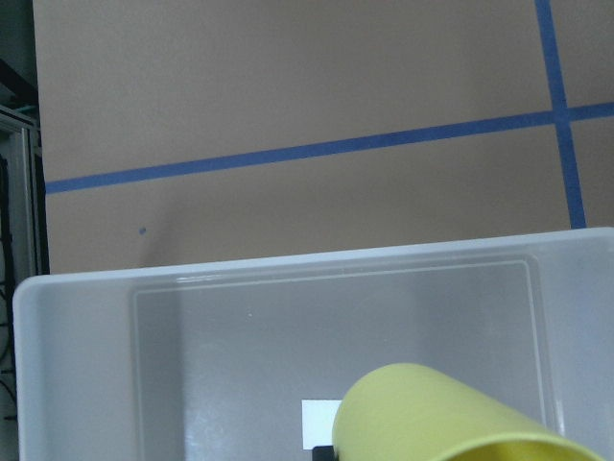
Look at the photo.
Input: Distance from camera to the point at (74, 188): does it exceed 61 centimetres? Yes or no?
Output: No
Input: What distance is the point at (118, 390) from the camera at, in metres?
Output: 0.336 metres.
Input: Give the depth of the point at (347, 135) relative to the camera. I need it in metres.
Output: Maybe 0.332 metres.
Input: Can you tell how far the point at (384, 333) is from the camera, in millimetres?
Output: About 320 millimetres from the camera.
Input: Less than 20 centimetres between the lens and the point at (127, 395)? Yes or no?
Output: No
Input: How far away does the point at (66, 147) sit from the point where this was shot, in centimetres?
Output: The point at (66, 147) sits about 36.1 centimetres away.
